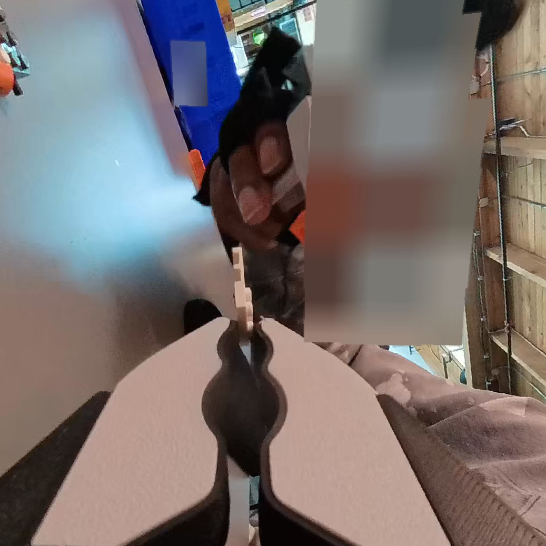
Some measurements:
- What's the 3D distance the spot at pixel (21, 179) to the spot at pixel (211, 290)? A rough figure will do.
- 0.32 metres.
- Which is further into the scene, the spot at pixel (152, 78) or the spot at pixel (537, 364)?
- The spot at pixel (537, 364).
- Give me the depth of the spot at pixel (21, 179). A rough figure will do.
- 0.18 metres.
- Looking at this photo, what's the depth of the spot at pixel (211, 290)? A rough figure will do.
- 0.49 metres.
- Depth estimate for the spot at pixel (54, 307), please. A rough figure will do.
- 0.16 metres.
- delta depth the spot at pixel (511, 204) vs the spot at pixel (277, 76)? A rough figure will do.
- 5.01 metres.
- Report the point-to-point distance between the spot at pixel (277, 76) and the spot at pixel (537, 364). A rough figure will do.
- 5.73 metres.
